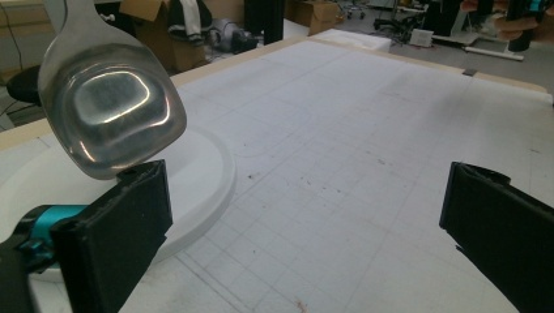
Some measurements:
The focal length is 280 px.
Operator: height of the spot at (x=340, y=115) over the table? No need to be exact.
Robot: It's 0.00 metres up.
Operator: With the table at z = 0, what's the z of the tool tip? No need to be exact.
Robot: I'd estimate 0.12 metres.
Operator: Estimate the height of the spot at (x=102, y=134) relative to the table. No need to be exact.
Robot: Its height is 0.08 metres.
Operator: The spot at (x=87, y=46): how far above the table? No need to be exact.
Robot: Its height is 0.13 metres.
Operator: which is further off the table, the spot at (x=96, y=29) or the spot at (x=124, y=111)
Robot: The spot at (x=96, y=29) is higher.
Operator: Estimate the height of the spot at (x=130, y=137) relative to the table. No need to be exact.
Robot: Its height is 0.08 metres.
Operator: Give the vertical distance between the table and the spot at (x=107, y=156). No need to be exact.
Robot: Its height is 0.07 metres.
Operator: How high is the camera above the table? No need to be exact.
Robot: The camera is at 0.19 metres.
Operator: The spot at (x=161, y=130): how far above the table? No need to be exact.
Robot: Its height is 0.07 metres.
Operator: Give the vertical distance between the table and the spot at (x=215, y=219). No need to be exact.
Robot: Its height is 0.00 metres.
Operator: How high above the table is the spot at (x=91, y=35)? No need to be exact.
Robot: It's 0.14 metres up.
